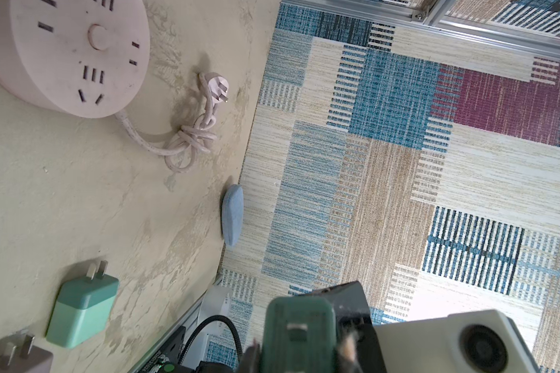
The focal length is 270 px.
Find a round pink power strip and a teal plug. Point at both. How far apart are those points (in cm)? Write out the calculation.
Round pink power strip: pixel (54, 11), depth: about 14.5 cm
Teal plug: pixel (86, 294), depth: about 23.0 cm
Difference across the image: about 18.8 cm
Depth difference = 23.0 - 14.5 = 8.5 cm
Straight-line distance = sqrt(difference across the image^2 + depth difference^2) = sqrt(18.8^2 + 8.5^2) = 20.6 cm
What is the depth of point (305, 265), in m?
0.70
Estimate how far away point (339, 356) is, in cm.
7.7
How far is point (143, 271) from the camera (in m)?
0.35
